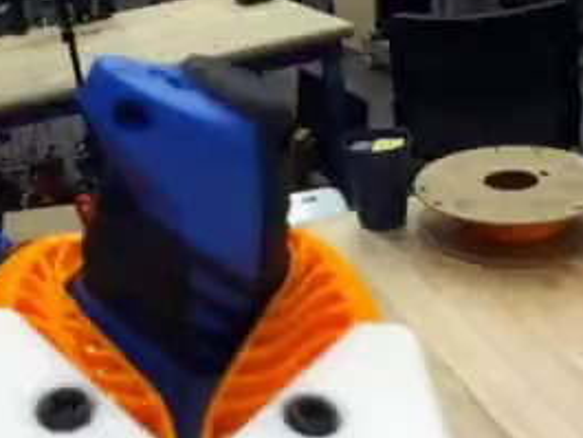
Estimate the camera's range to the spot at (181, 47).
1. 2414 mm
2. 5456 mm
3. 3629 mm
1
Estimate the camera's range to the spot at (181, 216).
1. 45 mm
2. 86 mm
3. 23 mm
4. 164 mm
4
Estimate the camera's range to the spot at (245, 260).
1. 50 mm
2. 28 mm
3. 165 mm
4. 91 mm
3
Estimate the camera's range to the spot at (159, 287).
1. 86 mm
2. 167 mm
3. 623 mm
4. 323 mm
2
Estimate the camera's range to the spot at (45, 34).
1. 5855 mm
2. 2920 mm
2
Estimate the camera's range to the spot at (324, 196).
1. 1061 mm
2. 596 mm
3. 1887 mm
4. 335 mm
1
